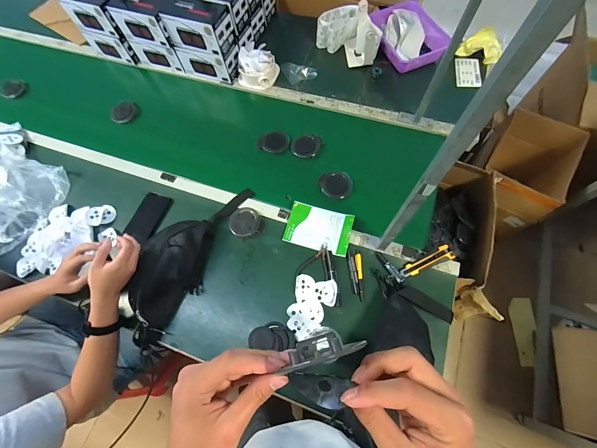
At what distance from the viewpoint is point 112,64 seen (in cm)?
112.6

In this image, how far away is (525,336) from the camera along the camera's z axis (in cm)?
127.1

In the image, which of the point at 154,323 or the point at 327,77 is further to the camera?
the point at 327,77

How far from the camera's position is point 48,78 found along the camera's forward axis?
3.709ft

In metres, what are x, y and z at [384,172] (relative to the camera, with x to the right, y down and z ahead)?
(0.225, -0.137, 0.712)

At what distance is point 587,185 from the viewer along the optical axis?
1216mm

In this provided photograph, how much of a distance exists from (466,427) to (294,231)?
1.902 feet

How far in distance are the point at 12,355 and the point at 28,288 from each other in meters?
0.21

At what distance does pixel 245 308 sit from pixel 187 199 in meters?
0.38

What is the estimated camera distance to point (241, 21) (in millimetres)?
936

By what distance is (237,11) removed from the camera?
90.0 cm

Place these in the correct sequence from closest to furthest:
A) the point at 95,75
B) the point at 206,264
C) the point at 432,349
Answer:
the point at 432,349
the point at 206,264
the point at 95,75

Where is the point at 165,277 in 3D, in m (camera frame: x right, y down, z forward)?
(-0.325, 0.132, 0.665)

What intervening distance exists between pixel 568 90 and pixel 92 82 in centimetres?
215.6

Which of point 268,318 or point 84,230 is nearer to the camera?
point 268,318

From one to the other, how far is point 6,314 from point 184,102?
912 millimetres

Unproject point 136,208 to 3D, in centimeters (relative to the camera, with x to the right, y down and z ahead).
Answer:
(-48.2, -4.6, 80.8)

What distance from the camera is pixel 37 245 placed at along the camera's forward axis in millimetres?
779

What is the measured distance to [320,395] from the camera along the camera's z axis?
0.712 ft

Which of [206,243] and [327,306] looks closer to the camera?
[327,306]

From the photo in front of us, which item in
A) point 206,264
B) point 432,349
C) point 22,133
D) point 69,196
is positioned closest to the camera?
point 432,349

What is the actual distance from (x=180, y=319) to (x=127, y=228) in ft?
1.04

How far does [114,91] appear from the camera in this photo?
1161 millimetres
